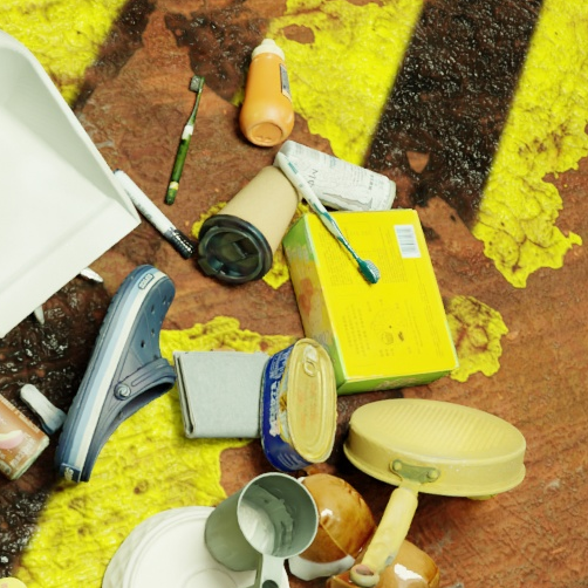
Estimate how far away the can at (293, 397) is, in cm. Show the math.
Edges: (300, 339), (299, 470)
Real span across the view ≈ 14.3 cm
Apparent span = √((300 − 299)² + (470 − 339)²) = 131 px
Focal length ≈ 1070 px
Depth = focal length × real span ÷ apparent span = 1070 × 14.3 ÷ 131 = 116.8 cm
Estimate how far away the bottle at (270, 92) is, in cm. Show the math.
Edges: (267, 37), (266, 146)
Real span across the view ≈ 13.5 cm
Apparent span = √((267 − 266)² + (146 − 37)²) = 109 px
Depth = focal length × real span ÷ apparent span = 1070 × 13.5 ÷ 109 = 132.5 cm
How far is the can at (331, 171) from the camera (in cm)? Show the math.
Edges: (279, 153), (394, 199)
Real span across the view ≈ 15.1 cm
Apparent span = √((394 − 279)² + (199 − 153)²) = 124 px
Depth = focal length × real span ÷ apparent span = 1070 × 15.1 ÷ 124 = 130.3 cm
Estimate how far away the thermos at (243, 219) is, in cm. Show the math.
Edges: (205, 273), (296, 190)
Real span across the view ≈ 14.3 cm
Apparent span = √((296 − 205)² + (273 − 190)²) = 123 px
Depth = focal length × real span ÷ apparent span = 1070 × 14.3 ÷ 123 = 124.4 cm
